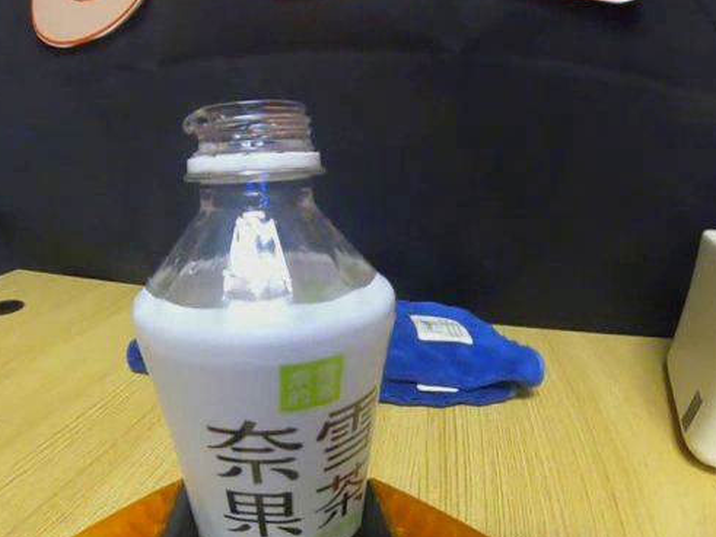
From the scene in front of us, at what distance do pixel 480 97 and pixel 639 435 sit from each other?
0.33 m

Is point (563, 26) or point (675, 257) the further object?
point (675, 257)

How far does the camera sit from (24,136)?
513 millimetres

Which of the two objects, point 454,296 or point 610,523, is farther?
point 454,296

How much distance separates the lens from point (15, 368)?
0.34 m

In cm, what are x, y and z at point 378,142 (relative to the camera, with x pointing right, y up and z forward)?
(2.2, 13.0, 41.3)

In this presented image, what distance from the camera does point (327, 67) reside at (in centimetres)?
39.6

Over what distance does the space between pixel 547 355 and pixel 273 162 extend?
408 millimetres

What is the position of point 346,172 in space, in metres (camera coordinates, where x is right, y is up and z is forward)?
(-0.009, 0.102, 0.433)

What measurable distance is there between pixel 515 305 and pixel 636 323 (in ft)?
0.46

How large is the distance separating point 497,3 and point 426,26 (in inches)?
2.80

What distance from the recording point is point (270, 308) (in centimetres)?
8.2

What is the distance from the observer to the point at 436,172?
41.1 centimetres

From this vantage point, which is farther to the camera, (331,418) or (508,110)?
(508,110)

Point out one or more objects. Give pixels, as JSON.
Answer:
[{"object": "water bottle", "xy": [267, 410]}]

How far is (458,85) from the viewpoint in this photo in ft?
1.22

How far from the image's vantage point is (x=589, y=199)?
380 millimetres

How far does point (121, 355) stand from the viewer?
1.264 feet
